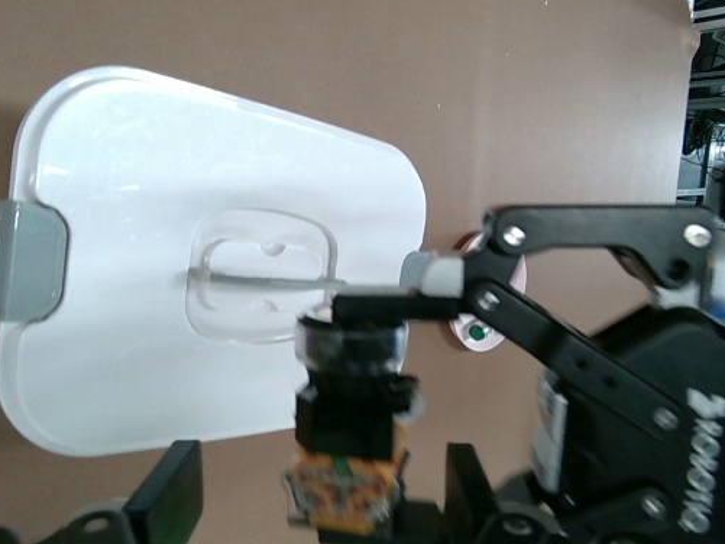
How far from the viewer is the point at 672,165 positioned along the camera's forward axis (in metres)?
1.259

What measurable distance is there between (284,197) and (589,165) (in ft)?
2.536

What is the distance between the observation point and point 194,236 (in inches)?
14.23

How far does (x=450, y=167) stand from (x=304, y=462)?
61.5cm

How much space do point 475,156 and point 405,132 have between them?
142 mm

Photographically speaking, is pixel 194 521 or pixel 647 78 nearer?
pixel 194 521

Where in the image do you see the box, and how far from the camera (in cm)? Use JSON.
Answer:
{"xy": [151, 282], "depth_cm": 34.7}

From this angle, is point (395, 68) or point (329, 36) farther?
point (395, 68)

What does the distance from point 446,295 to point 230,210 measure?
0.231 meters

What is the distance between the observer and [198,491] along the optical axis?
16.1 centimetres

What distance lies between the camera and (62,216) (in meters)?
0.306

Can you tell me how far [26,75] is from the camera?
0.415 m

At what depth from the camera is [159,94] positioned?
33.2cm

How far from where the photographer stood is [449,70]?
72.6 centimetres

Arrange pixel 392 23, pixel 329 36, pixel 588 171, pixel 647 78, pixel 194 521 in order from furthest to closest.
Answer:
pixel 647 78 > pixel 588 171 > pixel 392 23 > pixel 329 36 > pixel 194 521

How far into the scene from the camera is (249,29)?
0.532m

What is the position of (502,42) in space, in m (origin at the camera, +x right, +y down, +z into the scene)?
(0.198, -0.324, 0.791)

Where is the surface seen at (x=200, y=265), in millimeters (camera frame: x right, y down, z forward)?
(-106, -4, 367)
